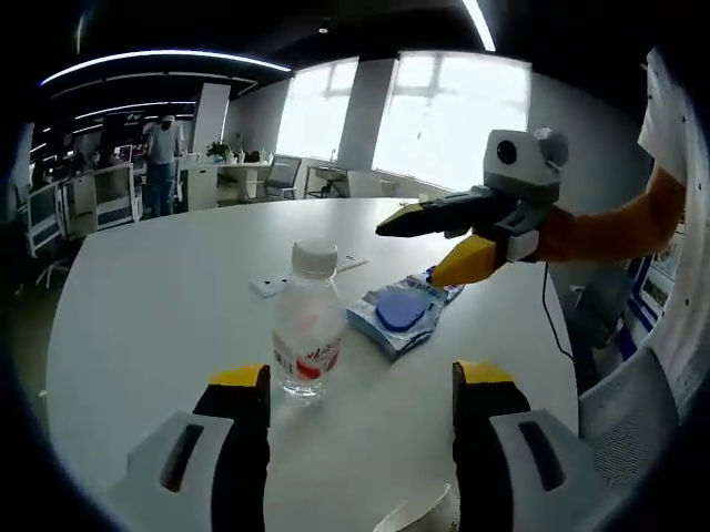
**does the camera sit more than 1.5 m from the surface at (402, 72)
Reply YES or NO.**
YES.

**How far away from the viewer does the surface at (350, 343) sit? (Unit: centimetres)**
31.3 cm.

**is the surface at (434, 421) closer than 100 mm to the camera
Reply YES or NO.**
NO.

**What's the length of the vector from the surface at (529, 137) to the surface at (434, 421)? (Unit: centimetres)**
30.4 cm.

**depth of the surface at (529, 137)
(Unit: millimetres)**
141 mm.

